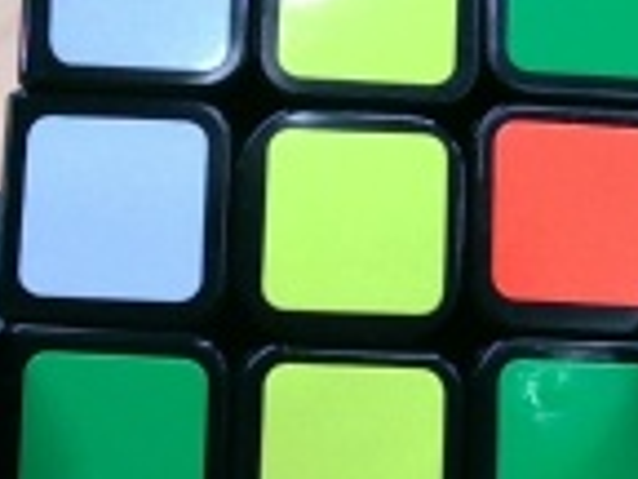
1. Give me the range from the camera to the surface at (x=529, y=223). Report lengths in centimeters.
Close to 8.6 centimeters.
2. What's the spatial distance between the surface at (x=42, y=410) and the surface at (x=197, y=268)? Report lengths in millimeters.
They're about 18 millimeters apart.
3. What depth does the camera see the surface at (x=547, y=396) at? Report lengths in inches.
3.3 inches, roughly.
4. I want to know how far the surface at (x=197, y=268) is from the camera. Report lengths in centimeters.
8.2 centimeters, roughly.
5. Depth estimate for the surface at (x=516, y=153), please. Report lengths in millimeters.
I'd estimate 86 millimeters.
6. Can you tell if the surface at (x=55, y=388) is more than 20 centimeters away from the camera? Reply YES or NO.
NO
